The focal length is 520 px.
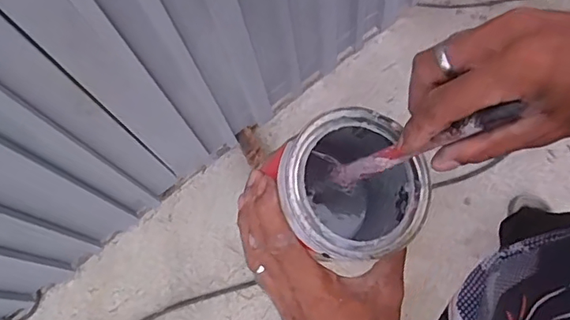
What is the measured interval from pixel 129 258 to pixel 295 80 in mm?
676

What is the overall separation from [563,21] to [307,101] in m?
1.28

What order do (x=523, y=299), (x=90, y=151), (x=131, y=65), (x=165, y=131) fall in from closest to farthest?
(x=523, y=299) < (x=131, y=65) < (x=90, y=151) < (x=165, y=131)

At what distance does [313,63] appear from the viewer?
4.734 feet

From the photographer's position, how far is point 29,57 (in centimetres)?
74.9

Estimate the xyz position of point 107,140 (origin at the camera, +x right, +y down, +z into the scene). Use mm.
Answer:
(-355, -39, 1033)

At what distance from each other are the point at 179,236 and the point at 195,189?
14.3 centimetres

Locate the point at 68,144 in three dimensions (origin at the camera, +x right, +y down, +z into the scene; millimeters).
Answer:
(-398, -28, 947)

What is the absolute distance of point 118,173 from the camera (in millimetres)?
1141

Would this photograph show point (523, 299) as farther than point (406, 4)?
No

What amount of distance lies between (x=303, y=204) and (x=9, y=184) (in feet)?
2.53

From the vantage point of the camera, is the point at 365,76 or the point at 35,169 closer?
the point at 35,169

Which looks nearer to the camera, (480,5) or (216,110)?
(216,110)

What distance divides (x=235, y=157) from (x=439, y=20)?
731 millimetres

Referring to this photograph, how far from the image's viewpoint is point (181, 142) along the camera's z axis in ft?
3.98

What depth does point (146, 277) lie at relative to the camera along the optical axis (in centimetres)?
139.9

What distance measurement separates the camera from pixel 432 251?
1.39 m

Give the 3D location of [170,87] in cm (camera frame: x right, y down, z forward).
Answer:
(-22.5, -14.3, 102.0)

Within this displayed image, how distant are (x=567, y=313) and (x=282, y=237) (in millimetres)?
174

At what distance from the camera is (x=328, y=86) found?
5.091 feet

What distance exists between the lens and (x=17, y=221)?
101.9 cm

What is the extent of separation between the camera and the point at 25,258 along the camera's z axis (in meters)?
1.14

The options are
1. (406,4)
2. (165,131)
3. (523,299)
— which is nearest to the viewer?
(523,299)
